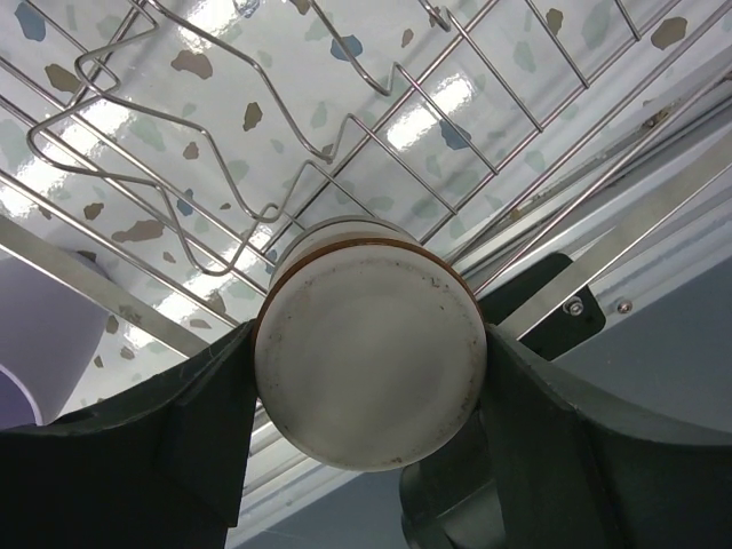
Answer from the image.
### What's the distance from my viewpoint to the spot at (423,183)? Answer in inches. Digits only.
10

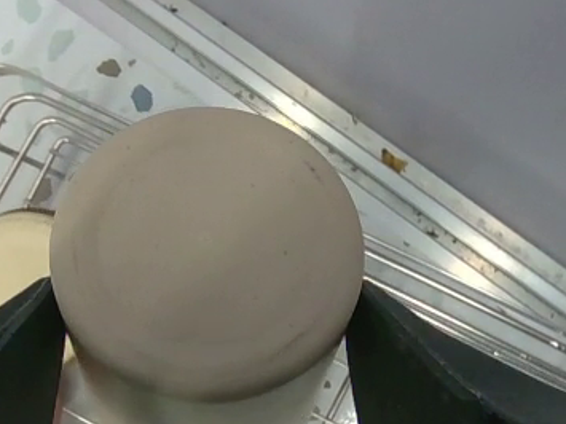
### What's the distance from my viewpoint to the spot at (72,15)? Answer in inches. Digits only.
14

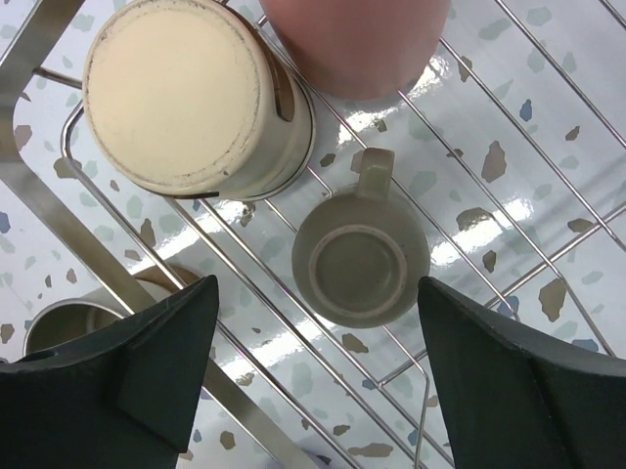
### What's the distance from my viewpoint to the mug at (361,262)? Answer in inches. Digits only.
6

